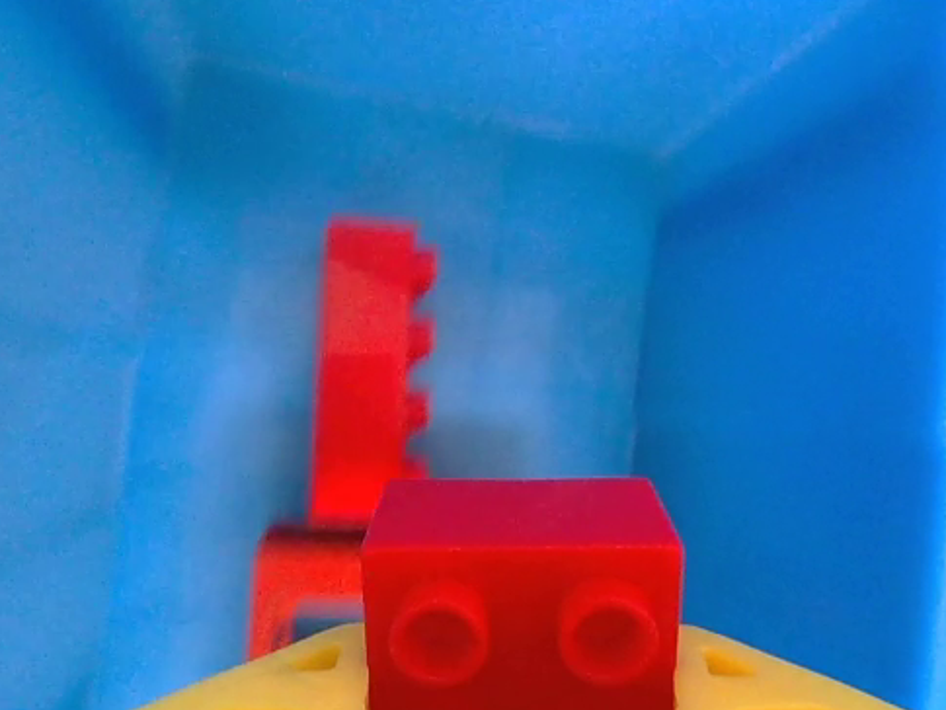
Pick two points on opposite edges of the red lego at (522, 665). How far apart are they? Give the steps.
Real size ≈ 2.7 cm
Edge pixels: (369, 665), (673, 665)
Size in the image = 673 - 369 = 304 px
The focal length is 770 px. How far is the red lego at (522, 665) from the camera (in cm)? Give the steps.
Depth = focal length * real size / size in the image = 770 * 2.7 / 304 = 6.8 cm
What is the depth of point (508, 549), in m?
0.07
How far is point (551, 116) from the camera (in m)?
0.19
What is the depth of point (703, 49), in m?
0.15
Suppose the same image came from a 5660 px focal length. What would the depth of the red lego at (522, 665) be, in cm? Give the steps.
Depth = focal length * real size / size in the image = 5660 * 2.7 / 304 = 50.3 cm
